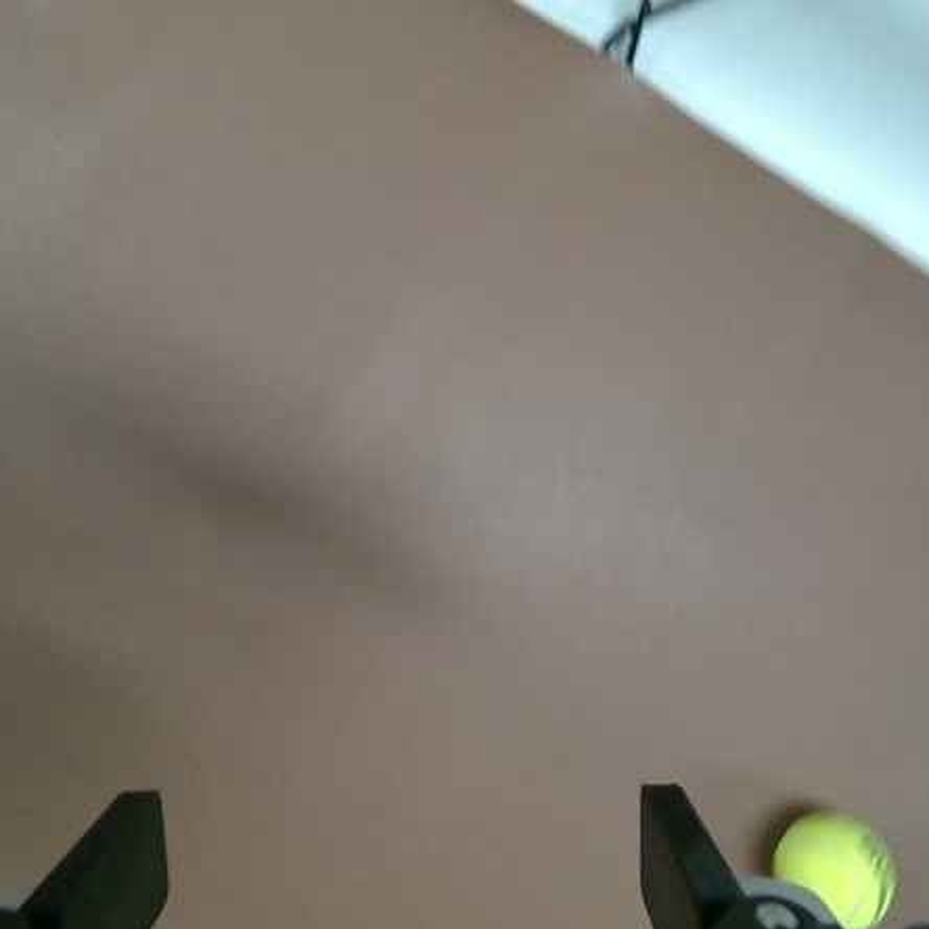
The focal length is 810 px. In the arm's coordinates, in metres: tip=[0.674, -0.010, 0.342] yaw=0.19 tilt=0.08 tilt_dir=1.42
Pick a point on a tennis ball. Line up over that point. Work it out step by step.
Tennis ball: pixel (831, 852)
Spot straight below the gripper: (419, 580)
Error right in the picture ≈ 0.242 m
Error up in the picture ≈ -0.161 m
Picture right, in the arm's axes = (cos(yaw), sin(yaw)) = (cos(0.19), sin(0.19)) = (0.982, 0.189)
Picture up, in the arm's axes = (-sin(yaw), cos(yaw)) = (-0.189, 0.982)
Move = error right * picture right + error up * picture up = 0.242 * (0.982, 0.189) + (-0.161) * (-0.189, 0.982) = (0.268, -0.112) m
Target = tip + move = (0.674, -0.010) + (0.268, -0.112) = (0.942, -0.122) m
Distance to move = sqrt(0.268^2 + (-0.112)^2) = 0.290 m
Lined up before the move (within 0.02 m)? 0.290 >= 0.02, so no
